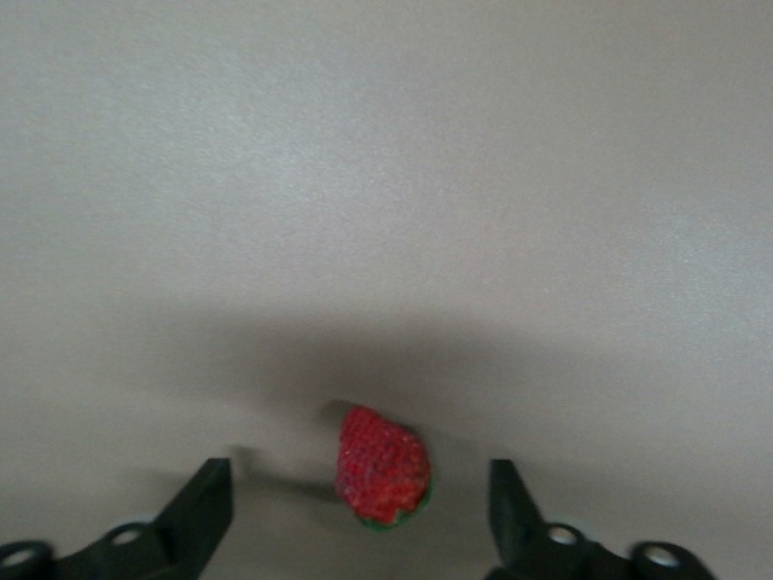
Is the strawberry within a radius of 2 inches around the gripper fingertips? True or false? true
